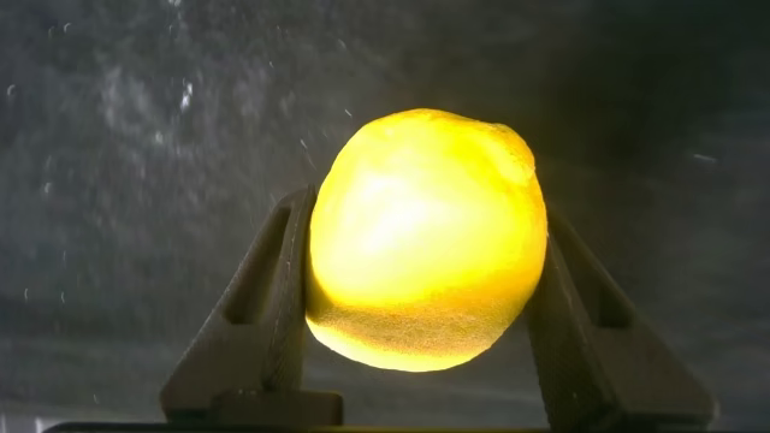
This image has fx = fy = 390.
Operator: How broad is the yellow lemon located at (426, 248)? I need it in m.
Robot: 0.060 m
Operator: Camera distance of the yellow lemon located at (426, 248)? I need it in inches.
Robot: 3.4 in
